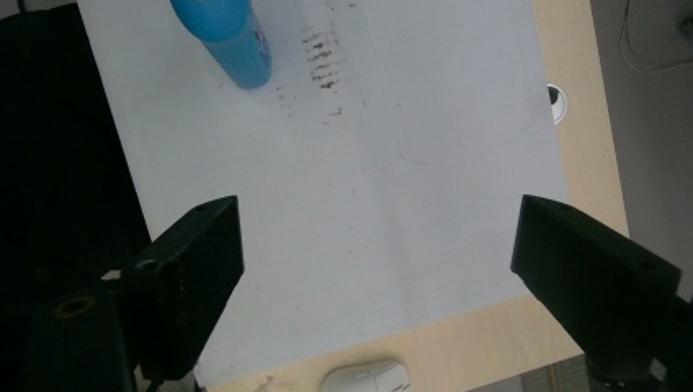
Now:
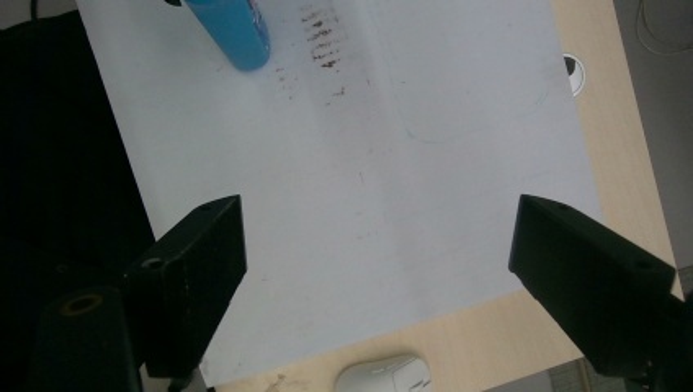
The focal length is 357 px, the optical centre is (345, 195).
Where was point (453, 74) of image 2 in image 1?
[445, 99]
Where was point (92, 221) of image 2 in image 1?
[87, 223]
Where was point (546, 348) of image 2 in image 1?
[518, 356]
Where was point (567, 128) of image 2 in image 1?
[548, 154]
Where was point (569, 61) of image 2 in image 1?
[552, 90]
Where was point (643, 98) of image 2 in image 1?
[622, 113]
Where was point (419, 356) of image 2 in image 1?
[400, 362]
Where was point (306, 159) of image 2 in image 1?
[302, 175]
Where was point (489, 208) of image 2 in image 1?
[472, 226]
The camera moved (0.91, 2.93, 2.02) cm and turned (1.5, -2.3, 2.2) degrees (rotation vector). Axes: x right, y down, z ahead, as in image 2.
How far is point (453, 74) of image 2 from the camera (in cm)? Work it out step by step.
Match in image 1: (445, 99)
Lens distortion: small
Without the rotation = (445, 99) rotated by (-1.5, 2.3, -2.2) degrees = (456, 104)
Shift in y = 104 - 74 = 30 px
Pixels from centre = 104 - 195 = -91 px
Depth = (focal length × move down - pixels from centre × move ahead) / shift = (357 × 2.93 - (-91) × 2.02) / 30 = (1046.01 - (-183.82)) / 30 = 1229.83 / 30 = 41.0 cm
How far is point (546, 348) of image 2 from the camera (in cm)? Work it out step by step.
Match in image 1: (518, 356)
Lens distortion: small
Without the rotation = (518, 356) rotated by (-1.5, 2.3, -2.2) degrees = (545, 364)
Shift in y = 364 - 348 = 16 px
Pixels from centre = 364 - 195 = 169 px
Depth = (focal length × move down - pixels from centre × move ahead) / shift = (357 × 2.93 - 169 × 2.02) / 16 = (1046.01 - 341.38) / 16 = 704.63 / 16 = 44.0 cm
